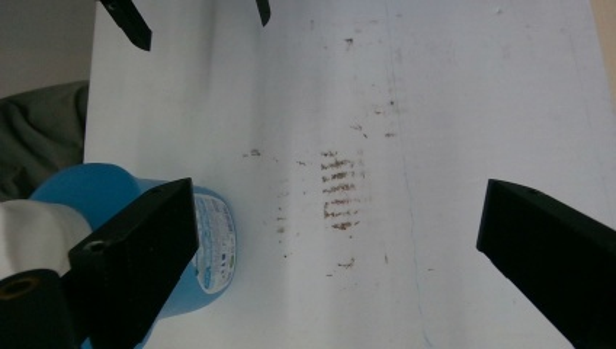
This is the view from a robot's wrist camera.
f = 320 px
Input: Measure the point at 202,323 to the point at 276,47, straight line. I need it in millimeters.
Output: 265 millimetres
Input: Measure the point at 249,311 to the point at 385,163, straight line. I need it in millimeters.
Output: 178 millimetres
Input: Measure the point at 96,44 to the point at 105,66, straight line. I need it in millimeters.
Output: 27 millimetres
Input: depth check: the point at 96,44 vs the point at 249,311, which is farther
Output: The point at 96,44
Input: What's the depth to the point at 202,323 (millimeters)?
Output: 270 millimetres
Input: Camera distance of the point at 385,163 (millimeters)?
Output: 291 millimetres
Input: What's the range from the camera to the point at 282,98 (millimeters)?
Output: 304 millimetres
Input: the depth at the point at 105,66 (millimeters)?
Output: 314 millimetres
